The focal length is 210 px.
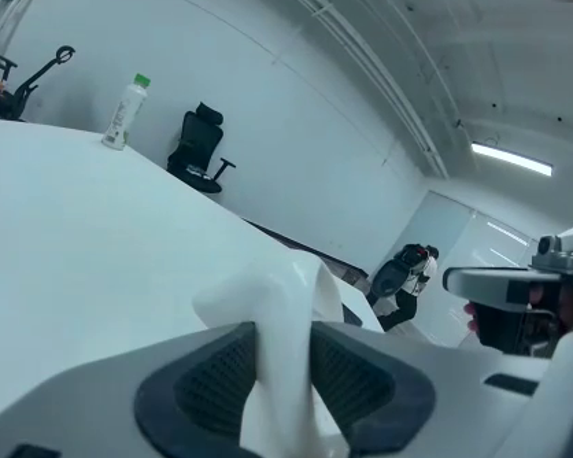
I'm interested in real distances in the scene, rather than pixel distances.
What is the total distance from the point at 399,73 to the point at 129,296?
407.2 cm

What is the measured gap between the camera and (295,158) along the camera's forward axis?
2815 millimetres

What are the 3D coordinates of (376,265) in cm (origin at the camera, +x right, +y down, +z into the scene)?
(221.3, 90.0, 485.1)

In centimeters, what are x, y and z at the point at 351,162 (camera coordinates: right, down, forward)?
(106.3, -108.1, 320.5)

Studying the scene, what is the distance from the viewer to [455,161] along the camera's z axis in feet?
12.13

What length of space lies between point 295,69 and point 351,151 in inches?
58.94

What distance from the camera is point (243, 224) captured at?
534 mm

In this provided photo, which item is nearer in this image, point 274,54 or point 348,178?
point 274,54

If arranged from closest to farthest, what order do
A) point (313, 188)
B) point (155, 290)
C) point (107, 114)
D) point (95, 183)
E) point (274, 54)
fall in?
point (155, 290) → point (95, 183) → point (107, 114) → point (274, 54) → point (313, 188)

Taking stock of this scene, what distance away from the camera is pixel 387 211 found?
4083mm

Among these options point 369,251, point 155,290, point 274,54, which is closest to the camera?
point 155,290

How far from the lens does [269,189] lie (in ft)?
9.49

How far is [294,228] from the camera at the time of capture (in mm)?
3366

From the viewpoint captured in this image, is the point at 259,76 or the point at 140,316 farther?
the point at 259,76

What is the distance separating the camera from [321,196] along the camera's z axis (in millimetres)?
3285

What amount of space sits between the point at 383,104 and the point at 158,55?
3.28 metres

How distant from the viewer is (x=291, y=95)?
2389 millimetres

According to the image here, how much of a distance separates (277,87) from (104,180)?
2622 mm

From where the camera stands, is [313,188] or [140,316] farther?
[313,188]

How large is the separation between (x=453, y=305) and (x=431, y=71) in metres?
3.91

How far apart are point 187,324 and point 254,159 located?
2643 mm

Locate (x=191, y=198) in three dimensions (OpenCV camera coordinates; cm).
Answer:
(-22.6, -7.3, 46.1)

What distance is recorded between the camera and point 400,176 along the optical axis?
380.7 cm
